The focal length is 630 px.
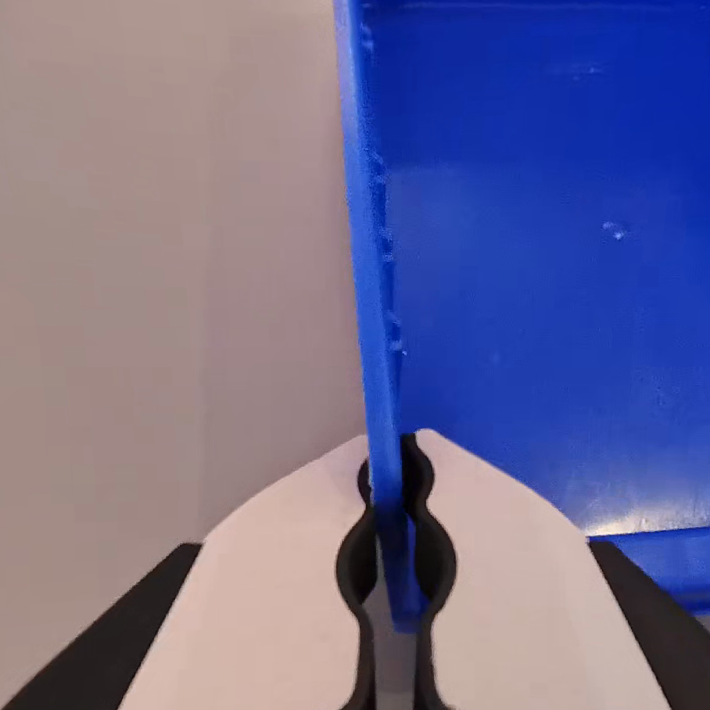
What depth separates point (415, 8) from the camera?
1.063 feet

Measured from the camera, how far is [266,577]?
85 mm

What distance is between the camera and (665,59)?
0.304 meters

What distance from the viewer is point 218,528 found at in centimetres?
9.6

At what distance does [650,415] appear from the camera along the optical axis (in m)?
0.212

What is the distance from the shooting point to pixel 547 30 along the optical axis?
31.5 centimetres

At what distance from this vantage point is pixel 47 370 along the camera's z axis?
22.6 centimetres
